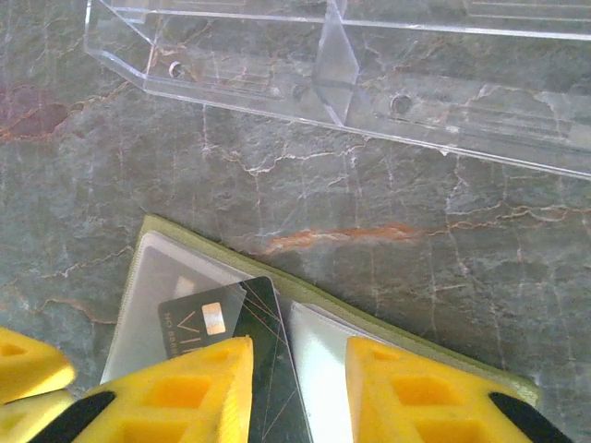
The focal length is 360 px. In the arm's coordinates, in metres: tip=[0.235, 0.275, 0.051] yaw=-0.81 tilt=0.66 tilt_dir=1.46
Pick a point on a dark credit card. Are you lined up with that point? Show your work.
Dark credit card: at (241, 309)
Going straight down, the gripper lands at: (336, 329)
Error right in the image ≈ -0.033 m
Error up in the image ≈ 0.004 m
Image right, in the arm's axes = (cos(yaw), sin(yaw)) = (cos(-0.81), sin(-0.81)) = (0.689, -0.724)
Image up, in the arm's axes = (-sin(yaw), cos(yaw)) = (0.724, 0.689)
Move = error right · image right + error up · image up = -0.033 · (0.689, -0.724) + 0.004 · (0.724, 0.689) = (-0.020, 0.027) m
New position = tip + move = (0.235, 0.275) + (-0.020, 0.027) = (0.215, 0.302) m
Length of the move = √((-0.020)² + 0.027²) = 0.034 m
Lined up (within 0.02 m)? 0.034 ≥ 0.02, so no
